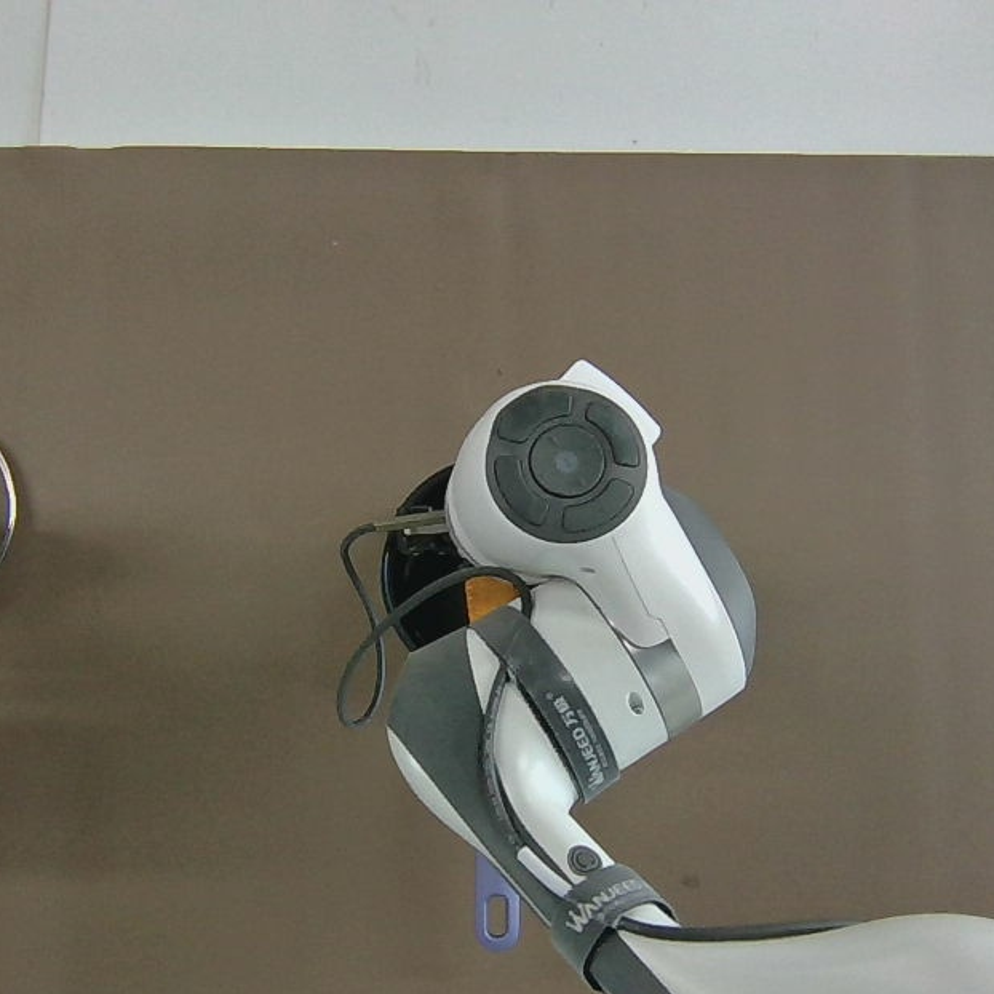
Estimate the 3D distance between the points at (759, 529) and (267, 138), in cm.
53.1
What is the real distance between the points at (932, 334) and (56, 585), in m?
0.744
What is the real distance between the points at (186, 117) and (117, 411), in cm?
26.2
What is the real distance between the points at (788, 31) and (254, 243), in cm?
50.1
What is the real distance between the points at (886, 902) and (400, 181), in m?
0.706
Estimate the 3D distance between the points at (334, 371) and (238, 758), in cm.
32.1
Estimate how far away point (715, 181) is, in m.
0.929
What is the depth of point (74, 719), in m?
0.859
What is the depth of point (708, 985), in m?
0.411
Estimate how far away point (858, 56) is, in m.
0.957
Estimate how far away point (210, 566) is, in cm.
88.1
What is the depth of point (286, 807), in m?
0.855
